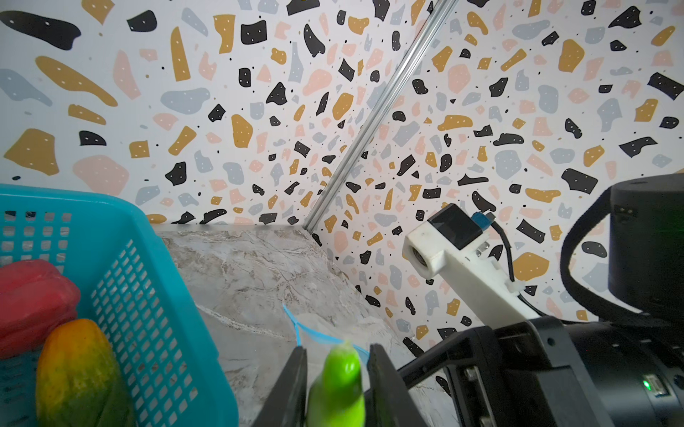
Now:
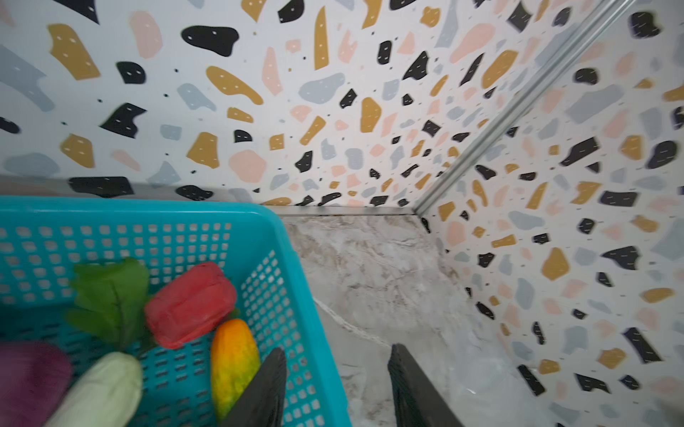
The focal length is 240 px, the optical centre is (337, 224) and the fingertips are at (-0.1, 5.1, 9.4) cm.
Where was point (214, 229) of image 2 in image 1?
[46, 220]
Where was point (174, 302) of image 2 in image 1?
out of view
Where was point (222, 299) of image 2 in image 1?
[56, 295]
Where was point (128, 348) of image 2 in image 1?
out of view
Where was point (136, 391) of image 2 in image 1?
out of view
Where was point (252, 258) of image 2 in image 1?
[105, 258]
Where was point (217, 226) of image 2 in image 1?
[50, 217]
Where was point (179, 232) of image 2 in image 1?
out of view
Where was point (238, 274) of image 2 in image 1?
[87, 281]
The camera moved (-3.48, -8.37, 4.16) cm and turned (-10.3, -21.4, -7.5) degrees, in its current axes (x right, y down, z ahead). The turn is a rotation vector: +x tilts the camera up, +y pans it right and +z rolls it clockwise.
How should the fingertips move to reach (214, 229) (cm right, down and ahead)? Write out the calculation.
Same point in image 1: (46, 220)
Lens distortion: small
With the camera's turn undone = (46, 220) rotated by (10.3, 21.4, 7.5) degrees = (203, 159)
Parallax in y = 159 − 229 = -70 px
Pixels from centre = 159 − 224 = -65 px
Depth = (focal length × move down − pixels from centre × move ahead) ÷ parallax = (240 × (-8.37) − (-65) × 4.16) ÷ (-70) = (-2008.8 − (-270.4)) ÷ (-70) = -1738.4 ÷ (-70) = 24.8 cm
Right of the camera = (x − centre x) × depth ÷ focal length = (214 − 337) × 24.8 ÷ 240 = -12.7 cm
Down from the camera = (y − centre y) × depth ÷ focal length = (229 − 224) × 24.8 ÷ 240 = 0.5 cm
Offset = (right, down, depth) − fingertips = (-12.7, 0.5, 24.8) − (-0.1, 5.1, 9.4) = (-12.6, -4.6, 15.4) cm
If I closed now, would that point be between the fingertips? no
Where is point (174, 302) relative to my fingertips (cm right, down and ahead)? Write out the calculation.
Same point in image 1: out of view, so can't triangulate
Depth by eye ≈ 21.4 cm
Right of the camera ≈ -14.5 cm
Down from the camera ≈ 6.5 cm
Offset = (right, down, depth) − fingertips = (-14.5, 6.5, 21.4) − (-0.1, 5.1, 9.4) = (-14.4, 1.4, 12.0) cm
If I closed now, would that point be between the fingertips? no
